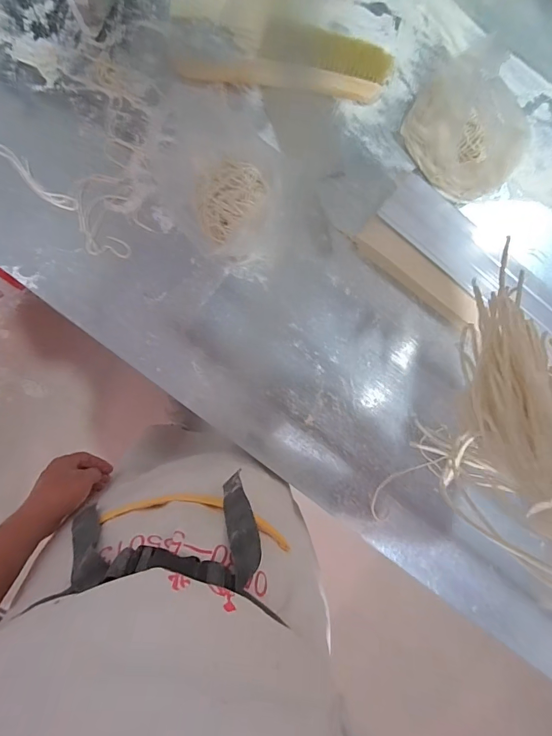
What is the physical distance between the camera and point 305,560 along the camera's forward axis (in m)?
0.499

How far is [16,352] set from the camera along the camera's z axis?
1.442m

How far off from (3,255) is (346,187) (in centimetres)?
56.3

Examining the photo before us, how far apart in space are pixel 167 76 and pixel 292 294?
1.388 feet

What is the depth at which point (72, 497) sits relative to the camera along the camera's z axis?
523mm

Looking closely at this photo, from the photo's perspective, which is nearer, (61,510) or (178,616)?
(178,616)

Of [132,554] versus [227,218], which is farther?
[227,218]

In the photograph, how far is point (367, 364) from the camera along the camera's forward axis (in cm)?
64.3

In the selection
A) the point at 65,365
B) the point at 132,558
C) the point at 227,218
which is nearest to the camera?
the point at 132,558

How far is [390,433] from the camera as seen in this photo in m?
0.644

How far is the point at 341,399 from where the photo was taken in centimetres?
64.3

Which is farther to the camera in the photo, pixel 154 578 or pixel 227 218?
pixel 227 218

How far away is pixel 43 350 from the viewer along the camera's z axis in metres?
1.444

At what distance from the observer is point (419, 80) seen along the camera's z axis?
0.656 m

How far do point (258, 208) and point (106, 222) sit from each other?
247 millimetres

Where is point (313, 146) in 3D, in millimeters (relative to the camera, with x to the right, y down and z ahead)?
(63, -369, 648)

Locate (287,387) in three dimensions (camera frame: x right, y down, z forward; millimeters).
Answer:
(19, 32, 636)

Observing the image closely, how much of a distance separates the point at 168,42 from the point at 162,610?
817 mm

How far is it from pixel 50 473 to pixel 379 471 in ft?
1.614

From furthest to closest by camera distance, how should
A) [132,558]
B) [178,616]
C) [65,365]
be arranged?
[65,365] > [132,558] > [178,616]

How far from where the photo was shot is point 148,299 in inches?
24.70

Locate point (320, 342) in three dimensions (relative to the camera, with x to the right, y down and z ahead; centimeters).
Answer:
(7.3, -4.1, 63.7)

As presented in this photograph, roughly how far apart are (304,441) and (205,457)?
0.164 metres
